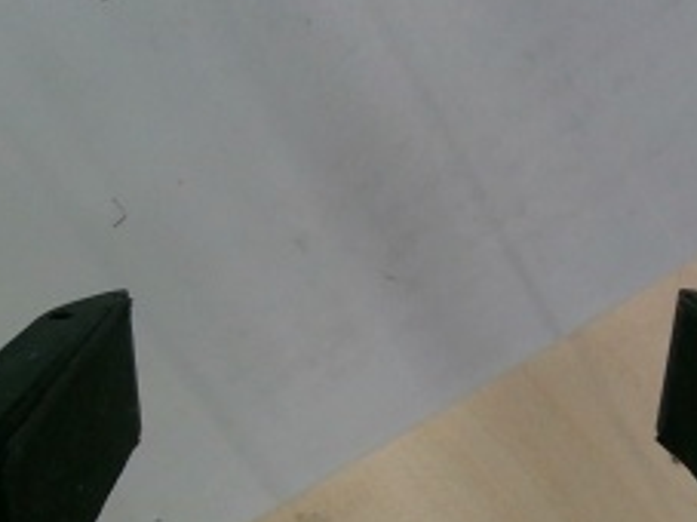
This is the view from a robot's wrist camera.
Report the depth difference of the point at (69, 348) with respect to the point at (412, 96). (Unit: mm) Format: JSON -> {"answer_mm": -108}
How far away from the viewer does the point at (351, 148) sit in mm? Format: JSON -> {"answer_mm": 191}
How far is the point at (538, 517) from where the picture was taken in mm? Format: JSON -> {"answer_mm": 248}
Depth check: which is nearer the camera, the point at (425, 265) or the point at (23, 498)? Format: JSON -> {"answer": "point at (23, 498)"}
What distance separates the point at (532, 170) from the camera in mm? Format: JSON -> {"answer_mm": 191}
